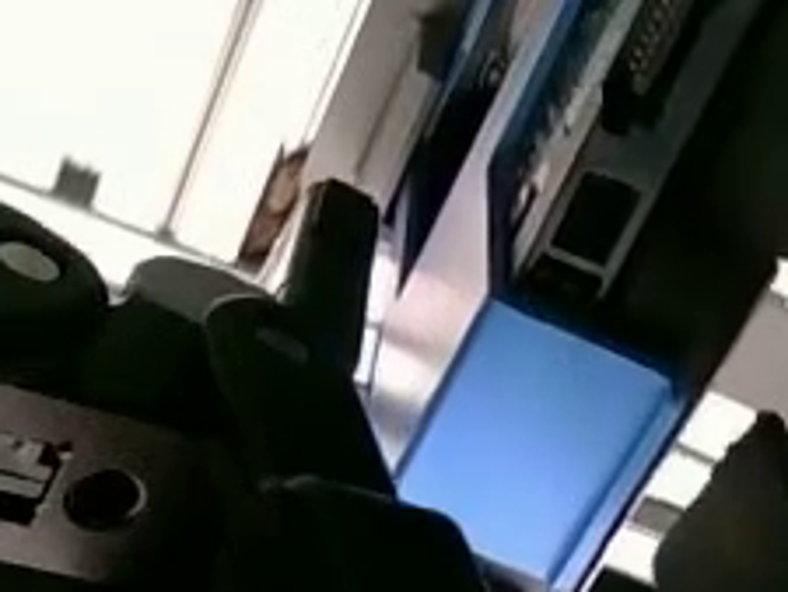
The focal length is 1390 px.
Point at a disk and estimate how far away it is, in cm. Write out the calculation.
Location: (544, 429)
Opposite edges: (442, 390), (618, 491)
Apparent size = sqrt((618 - 442)**2 + (491 - 390)**2) = 203 px
Real size ~ 2.0 cm
Depth = focal length * real size / apparent size = 1390 * 2.0 / 203 = 13.7 cm
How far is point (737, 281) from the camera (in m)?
0.130
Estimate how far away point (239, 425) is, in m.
0.104
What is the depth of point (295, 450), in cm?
10.4
